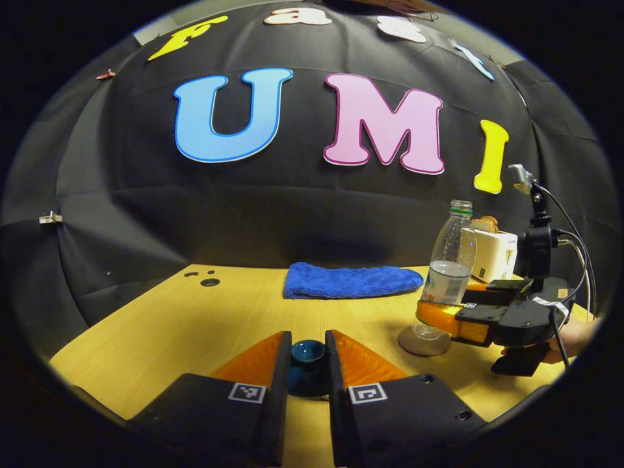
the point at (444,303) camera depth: 20 centimeters
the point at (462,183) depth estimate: 49 centimeters
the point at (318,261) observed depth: 58 centimeters
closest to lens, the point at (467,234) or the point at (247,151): The point at (467,234)
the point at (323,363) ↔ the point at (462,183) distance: 64 centimeters
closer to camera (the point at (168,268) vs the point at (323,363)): The point at (323,363)
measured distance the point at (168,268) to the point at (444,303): 74 centimeters
